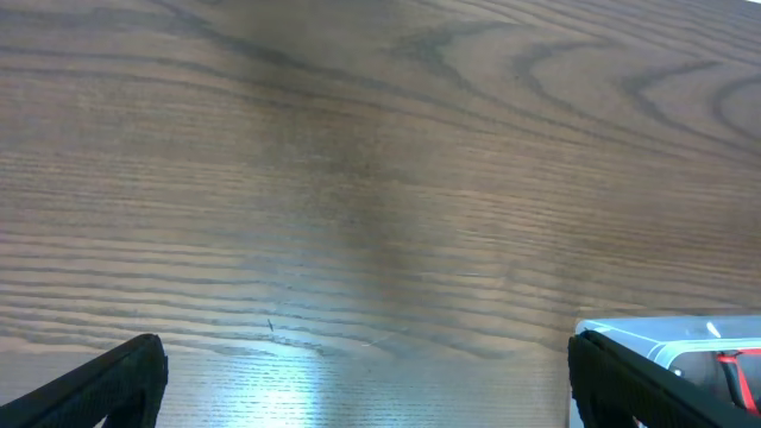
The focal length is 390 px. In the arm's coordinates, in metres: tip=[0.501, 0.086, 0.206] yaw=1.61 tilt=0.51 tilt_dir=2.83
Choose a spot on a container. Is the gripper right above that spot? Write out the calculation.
Container: pixel (660, 337)
Going straight down, the gripper lands at: (329, 263)
Error right in the picture ≈ 0.307 m
Error up in the picture ≈ -0.073 m
Picture right, in the arm's axes = (cos(yaw), sin(yaw)) = (cos(1.61), sin(1.61)) = (-0.039, 0.999)
Picture up, in the arm's axes = (-sin(yaw), cos(yaw)) = (-0.999, -0.039)
Move = error right × picture right + error up × picture up = 0.307 × (-0.039, 0.999) + (-0.073) × (-0.999, -0.039) = (0.061, 0.310) m
New position = tip + move = (0.501, 0.086) + (0.061, 0.310) = (0.562, 0.396) m
Length of the move = √(0.061² + 0.310²) = 0.316 m
Lined up (within 0.02 m)? 0.316 ≥ 0.02, so no
